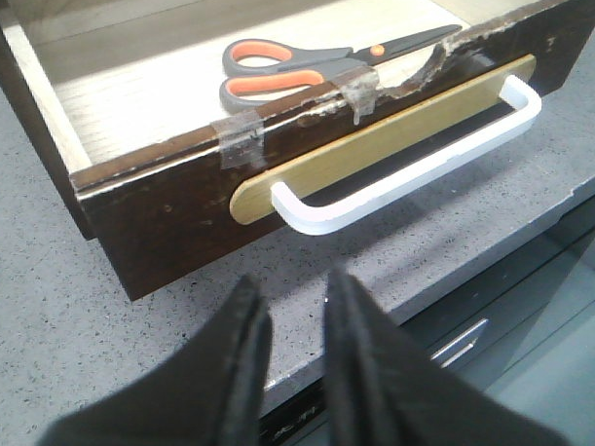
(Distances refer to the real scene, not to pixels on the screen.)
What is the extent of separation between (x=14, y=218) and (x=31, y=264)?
5.8 centimetres

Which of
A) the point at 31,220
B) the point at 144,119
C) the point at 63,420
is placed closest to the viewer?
the point at 63,420

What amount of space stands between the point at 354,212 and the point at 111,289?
0.227 m

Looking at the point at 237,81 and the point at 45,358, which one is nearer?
the point at 237,81

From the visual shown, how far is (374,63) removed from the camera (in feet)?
1.073

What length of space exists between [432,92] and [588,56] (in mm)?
413

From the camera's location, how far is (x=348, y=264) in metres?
0.371

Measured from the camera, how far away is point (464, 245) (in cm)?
37.8

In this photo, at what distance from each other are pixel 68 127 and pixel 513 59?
0.232 metres

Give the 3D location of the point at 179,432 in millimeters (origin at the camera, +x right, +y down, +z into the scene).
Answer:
(-14, 25, 60)

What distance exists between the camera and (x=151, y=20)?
363 millimetres

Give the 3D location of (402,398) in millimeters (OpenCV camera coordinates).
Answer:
(15, 24, 68)

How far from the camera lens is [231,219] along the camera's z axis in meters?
0.223

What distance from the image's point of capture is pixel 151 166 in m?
0.177

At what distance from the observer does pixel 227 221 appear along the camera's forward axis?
0.223 m

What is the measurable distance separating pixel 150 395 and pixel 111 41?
0.339 metres

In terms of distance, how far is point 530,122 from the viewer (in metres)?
0.254

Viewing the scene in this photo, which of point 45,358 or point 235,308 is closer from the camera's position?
point 235,308

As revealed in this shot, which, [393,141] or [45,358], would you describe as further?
[45,358]

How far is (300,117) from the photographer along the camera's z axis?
7.95 inches

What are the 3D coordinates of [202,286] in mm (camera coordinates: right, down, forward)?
(-71, 48, 361)

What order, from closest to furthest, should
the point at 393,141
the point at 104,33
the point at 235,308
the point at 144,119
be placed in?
1. the point at 235,308
2. the point at 393,141
3. the point at 144,119
4. the point at 104,33

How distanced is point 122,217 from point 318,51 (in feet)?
0.661
